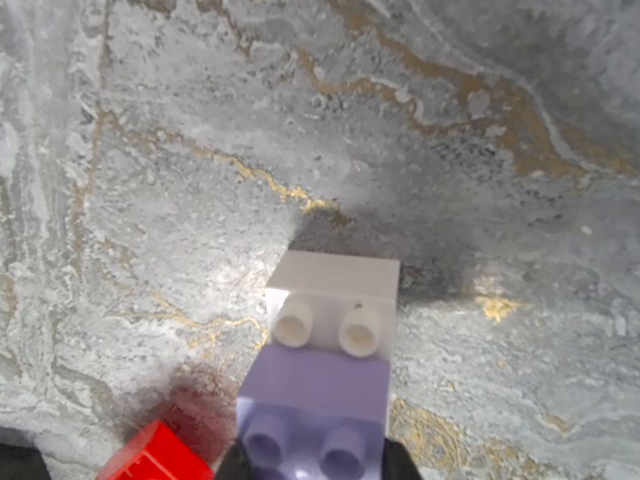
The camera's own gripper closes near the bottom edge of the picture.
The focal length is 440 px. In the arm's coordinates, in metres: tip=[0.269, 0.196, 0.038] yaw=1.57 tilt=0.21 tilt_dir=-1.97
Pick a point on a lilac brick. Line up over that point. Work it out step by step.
Lilac brick: at (310, 406)
Spot straight below the gripper: (323, 469)
Gap right in the picture: about -0.002 m
Gap up in the picture: about 0.018 m
Picture right, in the arm's axes = (cos(yaw), sin(yaw)) = (cos(1.57), sin(1.57)) = (0.001, 1.000)
Picture up, in the arm's axes = (-sin(yaw), cos(yaw)) = (-1.000, 0.001)
Move = gap right * picture right + gap up * picture up = -0.002 * (0.001, 1.000) + 0.018 * (-1.000, 0.001) = (-0.018, -0.002) m
Goal = tip + move = (0.269, 0.196) + (-0.018, -0.002) = (0.251, 0.194) m
Distance to move = sqrt((-0.018)^2 + (-0.002)^2) = 0.018 m
Lined up already (within 0.02 m)? 0.018 < 0.02, so yes
